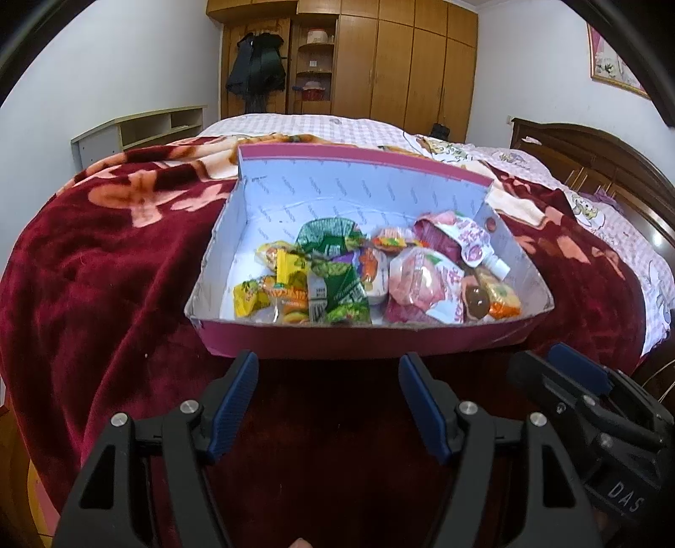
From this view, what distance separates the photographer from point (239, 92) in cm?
237.8

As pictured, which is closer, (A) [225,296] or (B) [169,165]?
(A) [225,296]

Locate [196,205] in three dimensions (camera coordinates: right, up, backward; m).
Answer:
(-0.169, 0.108, -0.295)

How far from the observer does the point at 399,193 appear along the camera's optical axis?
25.7cm

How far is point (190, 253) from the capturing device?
0.686 feet

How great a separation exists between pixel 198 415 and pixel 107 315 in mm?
161

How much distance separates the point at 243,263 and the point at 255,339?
0.104 m

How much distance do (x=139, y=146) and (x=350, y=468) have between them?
5.480ft

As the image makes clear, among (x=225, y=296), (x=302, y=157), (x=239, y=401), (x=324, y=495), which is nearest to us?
(x=239, y=401)

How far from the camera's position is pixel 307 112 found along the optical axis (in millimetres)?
2481

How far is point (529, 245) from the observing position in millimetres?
283

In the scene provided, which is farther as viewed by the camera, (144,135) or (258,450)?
(144,135)

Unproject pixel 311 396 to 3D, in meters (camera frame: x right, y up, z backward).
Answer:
(-0.010, -0.072, -0.161)

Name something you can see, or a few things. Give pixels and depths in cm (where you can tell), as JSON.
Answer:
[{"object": "assorted wrapped snacks", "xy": [363, 274]}, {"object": "dark red plush blanket", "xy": [106, 261], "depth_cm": 17.9}]

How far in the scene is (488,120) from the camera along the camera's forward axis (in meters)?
1.881

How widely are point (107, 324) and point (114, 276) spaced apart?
46 mm

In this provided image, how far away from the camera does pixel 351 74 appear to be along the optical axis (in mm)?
2007

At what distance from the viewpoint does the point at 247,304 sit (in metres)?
0.183
